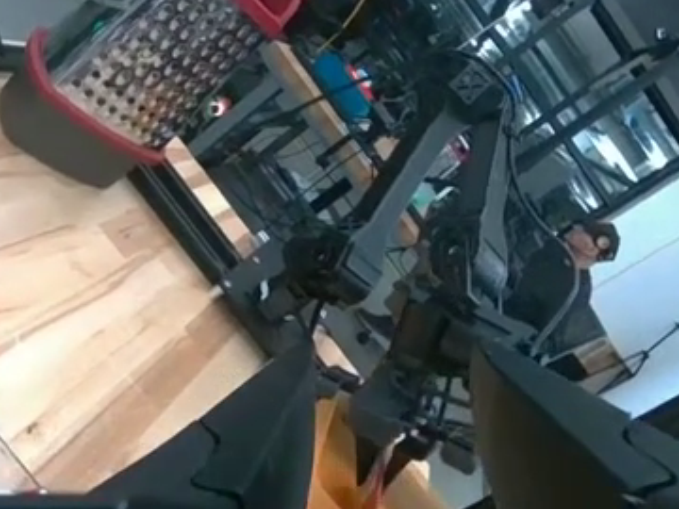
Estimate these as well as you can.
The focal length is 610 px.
Is the spot at pixel column 31, row 302 set back farther from the camera than the spot at pixel column 600, row 185? (Y/N)

N.

The spot at pixel column 93, row 430 is how far from the camera, in mm?

457

Measure the spot at pixel column 615, row 470 to the spot at pixel column 93, row 430, straight line. I need it in mm.

462

How far does the spot at pixel column 662, row 132 lie from the point of view of this shot, in mm?

4258

The spot at pixel column 615, row 470 or the spot at pixel column 485, row 387: which one is nearer the camera?

spot at pixel column 615, row 470

Where along the depth axis is the spot at pixel column 629, row 213, counting from the camera, in mm?

4405

